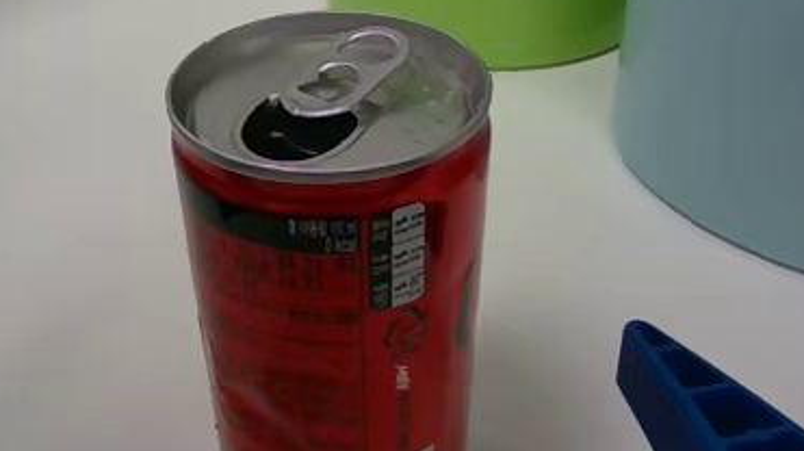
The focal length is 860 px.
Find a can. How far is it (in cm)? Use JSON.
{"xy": [332, 211], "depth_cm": 11.8}
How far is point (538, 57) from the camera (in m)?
0.346
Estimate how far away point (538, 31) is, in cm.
34.0
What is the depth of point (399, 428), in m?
0.144
